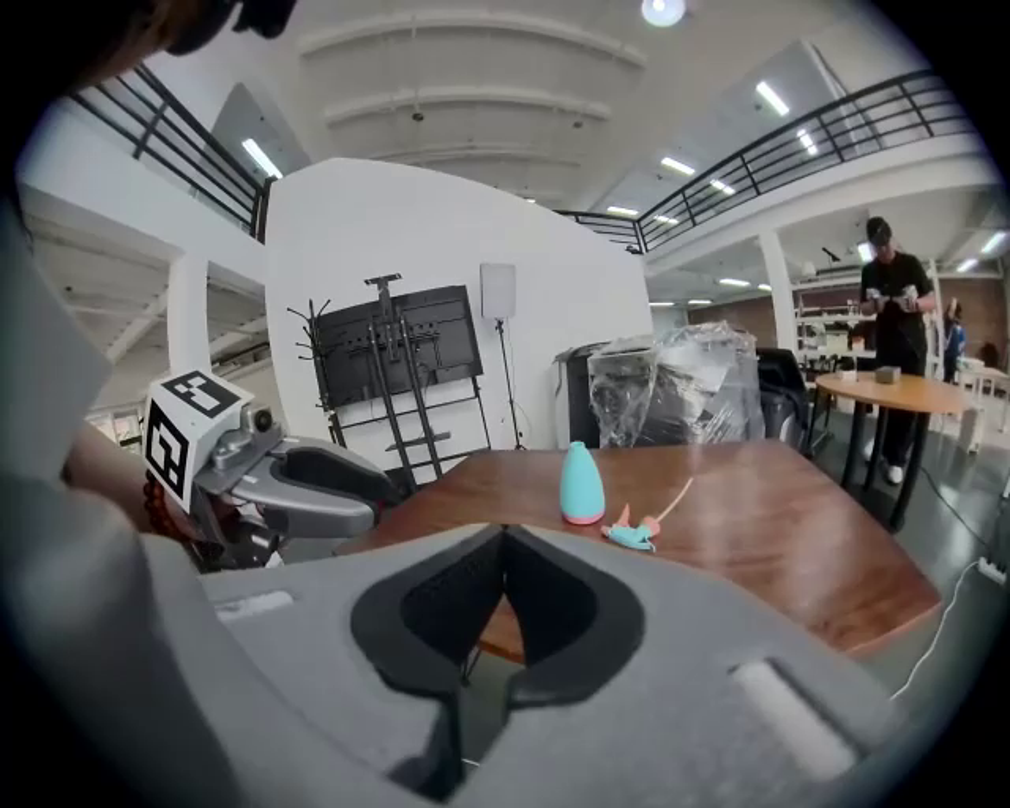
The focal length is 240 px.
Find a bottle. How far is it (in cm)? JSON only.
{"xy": [584, 504], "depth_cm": 38.3}
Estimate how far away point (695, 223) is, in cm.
272.0
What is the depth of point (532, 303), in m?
1.877
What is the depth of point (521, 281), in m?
1.835
